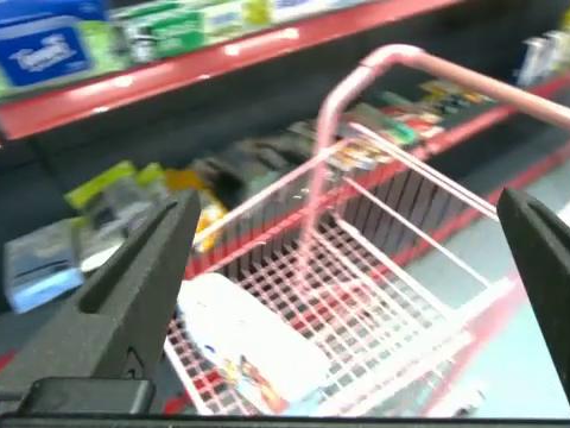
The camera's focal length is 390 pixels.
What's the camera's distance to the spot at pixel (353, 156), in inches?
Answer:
39.9
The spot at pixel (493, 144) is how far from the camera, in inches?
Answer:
58.0
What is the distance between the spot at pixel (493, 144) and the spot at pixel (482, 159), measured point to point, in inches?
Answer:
4.0
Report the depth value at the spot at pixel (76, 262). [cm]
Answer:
83.9
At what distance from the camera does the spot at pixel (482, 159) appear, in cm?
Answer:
143.1
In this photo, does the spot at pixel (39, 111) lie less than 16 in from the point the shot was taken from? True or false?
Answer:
False.
